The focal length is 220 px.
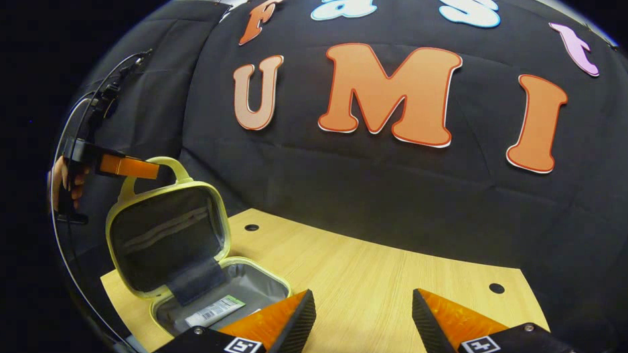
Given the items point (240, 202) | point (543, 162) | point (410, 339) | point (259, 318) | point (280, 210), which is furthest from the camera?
point (240, 202)

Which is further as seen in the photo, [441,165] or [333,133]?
[333,133]

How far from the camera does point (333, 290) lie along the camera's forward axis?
0.450 metres

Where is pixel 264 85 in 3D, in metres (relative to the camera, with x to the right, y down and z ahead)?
(-0.197, -0.373, 0.708)

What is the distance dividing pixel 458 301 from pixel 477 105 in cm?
57.7

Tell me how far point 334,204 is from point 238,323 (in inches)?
24.50

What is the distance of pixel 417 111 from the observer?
0.484m

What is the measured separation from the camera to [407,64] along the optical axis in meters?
0.462

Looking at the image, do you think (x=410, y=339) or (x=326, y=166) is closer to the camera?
(x=410, y=339)

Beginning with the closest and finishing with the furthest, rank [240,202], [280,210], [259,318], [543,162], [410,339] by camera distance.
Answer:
[259,318] → [410,339] → [543,162] → [280,210] → [240,202]

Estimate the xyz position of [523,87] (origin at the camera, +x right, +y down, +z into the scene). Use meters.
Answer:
(0.506, -0.303, 0.304)

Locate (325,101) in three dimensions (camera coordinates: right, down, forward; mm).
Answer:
(25, -253, 611)

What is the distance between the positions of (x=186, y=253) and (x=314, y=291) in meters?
0.320

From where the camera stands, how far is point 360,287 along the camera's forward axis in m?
0.459

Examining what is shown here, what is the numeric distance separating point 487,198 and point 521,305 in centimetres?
38.5

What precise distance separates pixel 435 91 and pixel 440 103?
3.9 centimetres

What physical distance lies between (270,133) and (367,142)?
352mm

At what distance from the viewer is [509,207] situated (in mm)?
407

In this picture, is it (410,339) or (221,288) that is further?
(221,288)

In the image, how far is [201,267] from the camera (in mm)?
407

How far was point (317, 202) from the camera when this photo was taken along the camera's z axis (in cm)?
73.5

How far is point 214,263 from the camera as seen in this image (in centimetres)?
43.2

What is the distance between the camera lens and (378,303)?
1.291 ft
